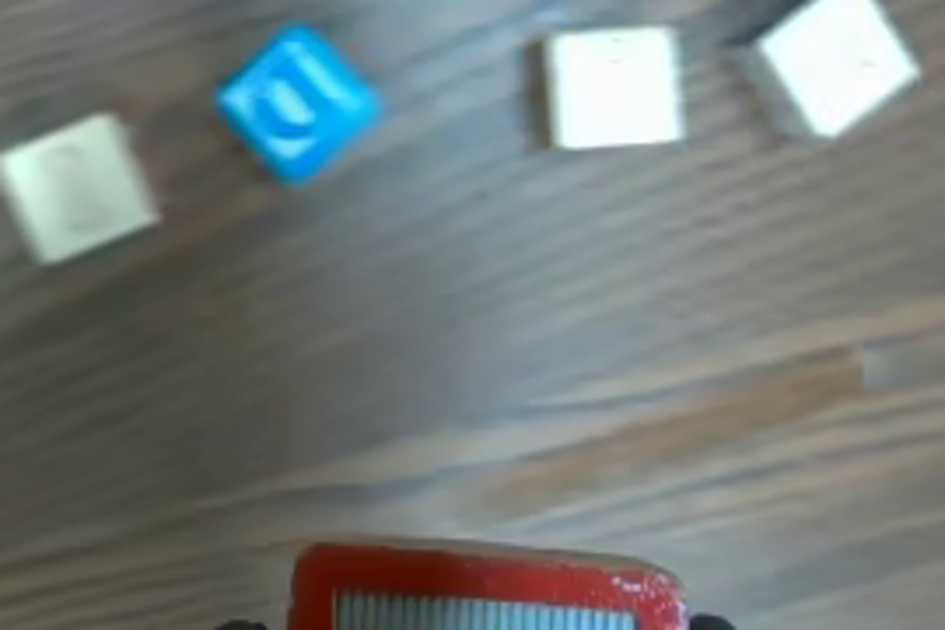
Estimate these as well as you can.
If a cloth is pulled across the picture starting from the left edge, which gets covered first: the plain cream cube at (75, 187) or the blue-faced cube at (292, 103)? The plain cream cube
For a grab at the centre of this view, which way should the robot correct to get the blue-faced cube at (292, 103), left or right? Left
